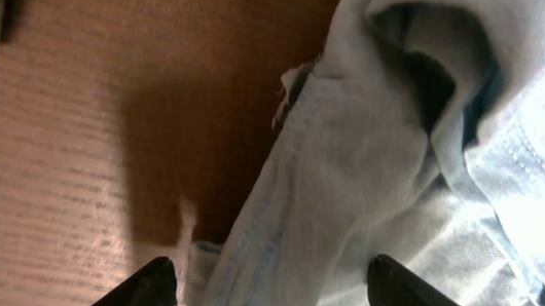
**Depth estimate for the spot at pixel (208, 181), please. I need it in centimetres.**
Close to 10.5 centimetres.

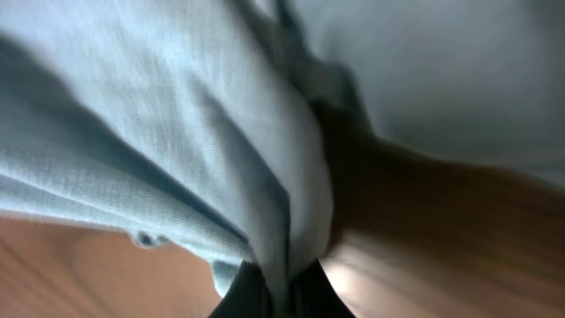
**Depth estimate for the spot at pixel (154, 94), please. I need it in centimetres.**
Close to 10.8 centimetres.

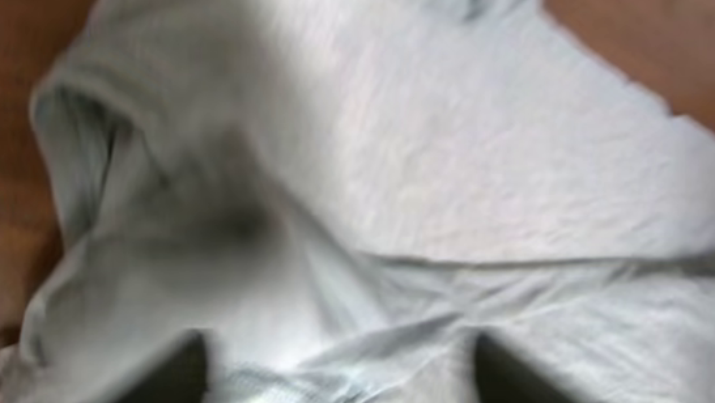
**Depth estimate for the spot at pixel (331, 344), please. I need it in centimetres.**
Close to 20.0 centimetres.

